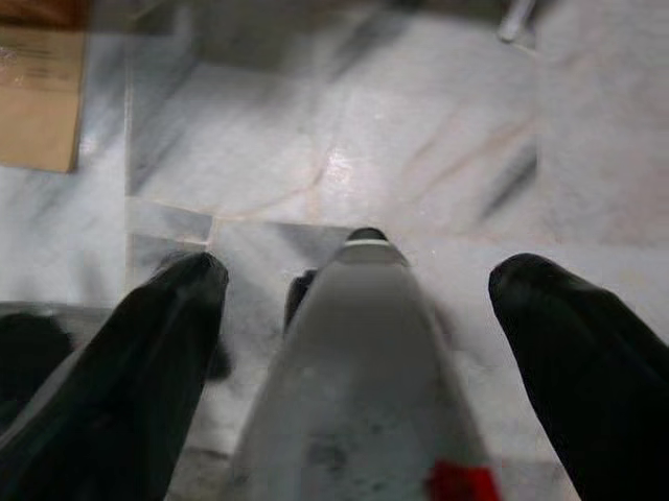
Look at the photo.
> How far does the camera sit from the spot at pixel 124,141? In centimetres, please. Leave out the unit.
60.4
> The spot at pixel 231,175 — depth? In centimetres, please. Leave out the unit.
59.6
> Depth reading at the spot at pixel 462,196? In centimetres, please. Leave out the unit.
58.1
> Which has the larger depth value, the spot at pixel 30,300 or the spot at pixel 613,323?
spot at pixel 30,300
